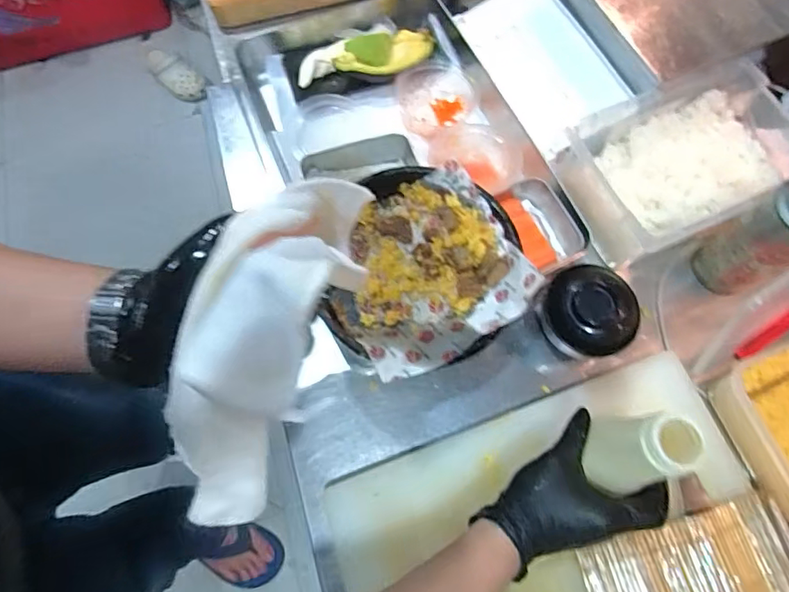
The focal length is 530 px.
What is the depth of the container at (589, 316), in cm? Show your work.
Opposite edges: (537, 313), (641, 313)
Physical size ≈ 11.2 cm
Apparent size = 641 - 537 = 104 px
Distance = focal length × physical size / apparent size = 530 × 11.2 / 104 = 57.1 cm
